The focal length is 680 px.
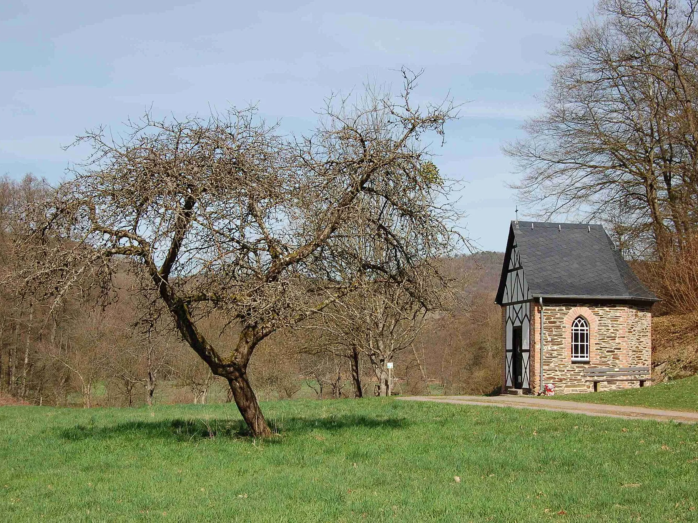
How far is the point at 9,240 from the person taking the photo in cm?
1141

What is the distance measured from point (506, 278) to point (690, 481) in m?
23.0

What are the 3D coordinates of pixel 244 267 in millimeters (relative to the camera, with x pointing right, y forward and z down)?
(-1544, 10006, 82)

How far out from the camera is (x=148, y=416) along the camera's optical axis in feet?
53.3

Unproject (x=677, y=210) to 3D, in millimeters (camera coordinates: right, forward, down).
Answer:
(15378, 31736, -2405)

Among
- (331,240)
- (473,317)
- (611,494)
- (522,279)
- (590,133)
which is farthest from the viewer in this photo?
(473,317)

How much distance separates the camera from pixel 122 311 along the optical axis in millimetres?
31558

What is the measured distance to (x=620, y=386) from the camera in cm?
2657

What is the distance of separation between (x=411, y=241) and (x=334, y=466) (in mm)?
4018

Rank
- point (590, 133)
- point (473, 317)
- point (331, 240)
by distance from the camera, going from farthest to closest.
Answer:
point (473, 317)
point (590, 133)
point (331, 240)

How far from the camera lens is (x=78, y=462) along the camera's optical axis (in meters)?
9.66

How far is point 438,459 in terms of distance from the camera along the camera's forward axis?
30.1 ft

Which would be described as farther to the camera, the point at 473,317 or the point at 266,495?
the point at 473,317

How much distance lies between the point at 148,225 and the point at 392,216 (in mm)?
3981

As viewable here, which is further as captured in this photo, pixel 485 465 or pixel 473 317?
pixel 473 317

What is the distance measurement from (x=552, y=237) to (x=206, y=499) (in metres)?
24.4

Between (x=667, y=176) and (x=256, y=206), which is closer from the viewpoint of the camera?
(x=256, y=206)

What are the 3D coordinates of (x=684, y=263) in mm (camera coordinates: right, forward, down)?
(13371, 26963, 69)

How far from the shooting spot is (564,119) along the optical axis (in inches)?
1352

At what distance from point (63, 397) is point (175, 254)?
96.8 ft

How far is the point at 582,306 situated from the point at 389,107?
18.7 meters

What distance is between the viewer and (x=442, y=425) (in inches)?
503

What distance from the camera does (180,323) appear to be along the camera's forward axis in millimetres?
10862
